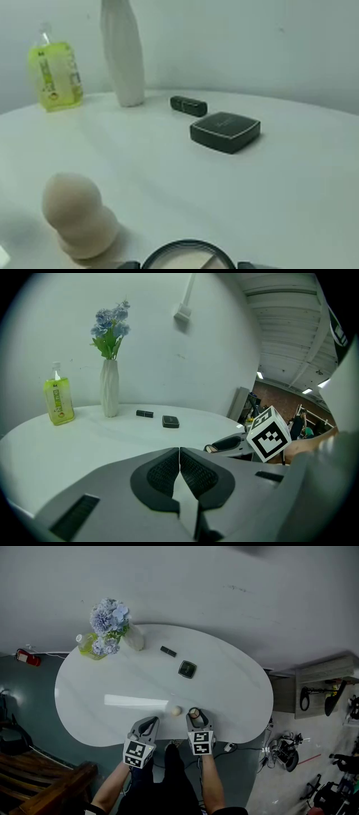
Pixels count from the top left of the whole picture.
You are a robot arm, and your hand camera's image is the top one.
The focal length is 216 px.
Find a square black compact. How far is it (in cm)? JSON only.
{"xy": [225, 129], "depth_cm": 23.9}
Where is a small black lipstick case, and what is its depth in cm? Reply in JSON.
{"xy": [188, 103], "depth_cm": 34.3}
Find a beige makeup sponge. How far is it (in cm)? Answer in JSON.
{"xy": [77, 216], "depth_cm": 10.9}
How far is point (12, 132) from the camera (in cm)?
37.8
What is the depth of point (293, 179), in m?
0.185
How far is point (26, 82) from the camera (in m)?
0.834
